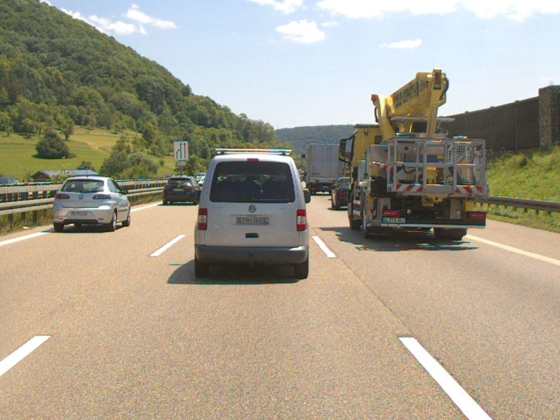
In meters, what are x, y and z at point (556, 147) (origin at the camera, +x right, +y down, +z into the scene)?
(13.33, -2.86, 43.16)

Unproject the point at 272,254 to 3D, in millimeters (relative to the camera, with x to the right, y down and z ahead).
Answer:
(-104, 593, 12727)

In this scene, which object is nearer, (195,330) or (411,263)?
(195,330)

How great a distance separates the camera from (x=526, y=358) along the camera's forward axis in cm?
764

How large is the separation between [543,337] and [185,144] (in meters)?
69.3

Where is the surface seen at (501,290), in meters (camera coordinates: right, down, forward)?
(2.96, 1.03, 12.04)

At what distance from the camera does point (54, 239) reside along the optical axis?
68.9 ft

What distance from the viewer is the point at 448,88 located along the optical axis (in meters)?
19.8

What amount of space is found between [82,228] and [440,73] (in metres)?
11.4

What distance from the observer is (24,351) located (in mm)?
8246

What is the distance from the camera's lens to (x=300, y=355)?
7.81 m

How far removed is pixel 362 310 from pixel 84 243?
11.0 meters

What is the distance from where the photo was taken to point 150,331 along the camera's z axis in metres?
8.76

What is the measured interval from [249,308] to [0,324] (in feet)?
9.09

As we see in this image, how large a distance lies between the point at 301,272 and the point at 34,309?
430 cm

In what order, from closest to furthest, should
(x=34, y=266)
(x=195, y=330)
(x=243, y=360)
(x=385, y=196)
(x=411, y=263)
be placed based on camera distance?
(x=243, y=360), (x=195, y=330), (x=34, y=266), (x=411, y=263), (x=385, y=196)

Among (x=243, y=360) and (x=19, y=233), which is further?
(x=19, y=233)

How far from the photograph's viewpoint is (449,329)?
9.06 meters

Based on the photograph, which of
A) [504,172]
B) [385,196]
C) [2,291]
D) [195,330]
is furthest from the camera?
[504,172]

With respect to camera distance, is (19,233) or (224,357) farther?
(19,233)

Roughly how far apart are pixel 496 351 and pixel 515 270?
7.05 metres

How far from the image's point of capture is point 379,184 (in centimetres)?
2099

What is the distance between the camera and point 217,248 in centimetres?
1282
